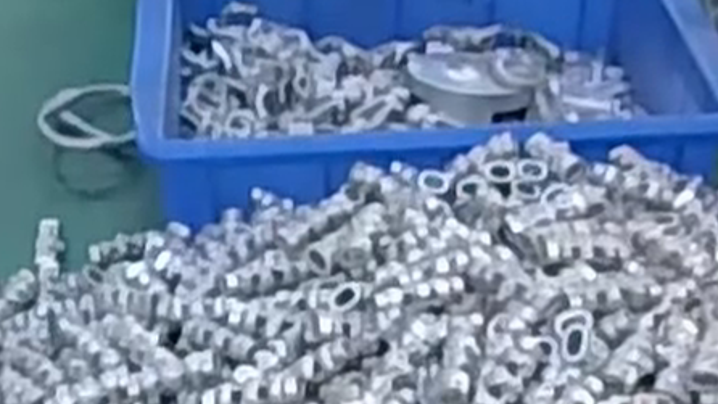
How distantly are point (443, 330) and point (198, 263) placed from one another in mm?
118

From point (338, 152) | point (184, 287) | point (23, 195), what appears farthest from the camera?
point (23, 195)

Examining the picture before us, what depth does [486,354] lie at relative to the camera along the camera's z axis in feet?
1.22

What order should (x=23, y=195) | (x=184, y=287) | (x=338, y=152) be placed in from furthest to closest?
(x=23, y=195)
(x=338, y=152)
(x=184, y=287)

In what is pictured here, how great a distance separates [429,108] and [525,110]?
1.83 inches

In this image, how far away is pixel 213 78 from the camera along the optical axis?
23.22 inches

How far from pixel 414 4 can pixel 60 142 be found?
0.617 feet

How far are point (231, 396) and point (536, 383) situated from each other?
89 millimetres

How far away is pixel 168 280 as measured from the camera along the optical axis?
45.4cm

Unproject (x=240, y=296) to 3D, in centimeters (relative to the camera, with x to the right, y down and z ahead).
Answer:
(-3.9, 3.2, 42.5)

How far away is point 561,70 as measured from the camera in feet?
2.07

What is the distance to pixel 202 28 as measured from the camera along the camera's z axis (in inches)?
24.37

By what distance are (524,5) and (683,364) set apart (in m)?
0.31

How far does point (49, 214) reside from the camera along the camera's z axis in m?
0.58

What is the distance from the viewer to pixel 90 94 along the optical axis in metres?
0.63

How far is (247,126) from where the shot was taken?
1.887 feet

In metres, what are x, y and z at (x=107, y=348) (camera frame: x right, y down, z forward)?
(-0.084, 0.049, 0.423)

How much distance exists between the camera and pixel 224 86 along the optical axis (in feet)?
1.93

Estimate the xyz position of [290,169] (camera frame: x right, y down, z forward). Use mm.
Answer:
(-27, -13, 501)

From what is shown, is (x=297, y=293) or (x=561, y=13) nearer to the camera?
(x=297, y=293)

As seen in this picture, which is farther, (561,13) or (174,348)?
(561,13)

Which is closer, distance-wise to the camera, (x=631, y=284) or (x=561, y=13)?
(x=631, y=284)

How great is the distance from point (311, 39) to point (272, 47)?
0.03 metres
